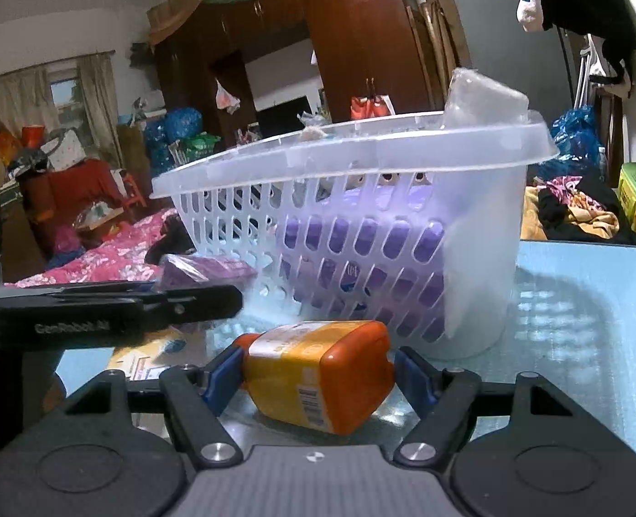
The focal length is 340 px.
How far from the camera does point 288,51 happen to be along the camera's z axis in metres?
2.859

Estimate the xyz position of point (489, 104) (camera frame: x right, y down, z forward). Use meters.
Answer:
(0.086, -0.078, 0.144)

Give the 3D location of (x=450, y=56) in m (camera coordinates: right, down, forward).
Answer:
(1.013, -1.569, 2.157)

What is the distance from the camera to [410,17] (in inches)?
74.16

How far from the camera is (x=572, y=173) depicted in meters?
1.081

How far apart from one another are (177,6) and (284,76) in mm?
1488

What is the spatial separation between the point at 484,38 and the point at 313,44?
1313mm

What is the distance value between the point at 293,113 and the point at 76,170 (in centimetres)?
207.5

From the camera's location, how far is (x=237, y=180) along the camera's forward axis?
0.609 ft

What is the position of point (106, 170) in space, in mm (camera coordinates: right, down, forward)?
(-2100, -896, 2848)

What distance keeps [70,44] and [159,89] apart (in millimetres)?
1338

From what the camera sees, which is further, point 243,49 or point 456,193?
point 243,49

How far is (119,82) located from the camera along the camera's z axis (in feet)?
10.139

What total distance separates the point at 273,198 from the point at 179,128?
3248 mm

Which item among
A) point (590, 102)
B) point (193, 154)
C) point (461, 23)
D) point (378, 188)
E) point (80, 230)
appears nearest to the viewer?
point (378, 188)

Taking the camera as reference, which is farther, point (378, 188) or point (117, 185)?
point (117, 185)

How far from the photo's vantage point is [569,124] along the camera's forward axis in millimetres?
1174

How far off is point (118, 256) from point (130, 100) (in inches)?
109.51

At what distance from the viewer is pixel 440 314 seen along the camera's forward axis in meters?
0.173

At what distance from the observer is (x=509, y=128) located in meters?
0.110

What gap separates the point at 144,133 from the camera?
3.074 metres

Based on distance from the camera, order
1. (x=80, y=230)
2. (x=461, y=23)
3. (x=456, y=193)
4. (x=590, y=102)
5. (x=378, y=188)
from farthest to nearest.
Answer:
(x=80, y=230) → (x=461, y=23) → (x=590, y=102) → (x=378, y=188) → (x=456, y=193)

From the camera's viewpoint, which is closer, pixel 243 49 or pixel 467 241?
pixel 467 241
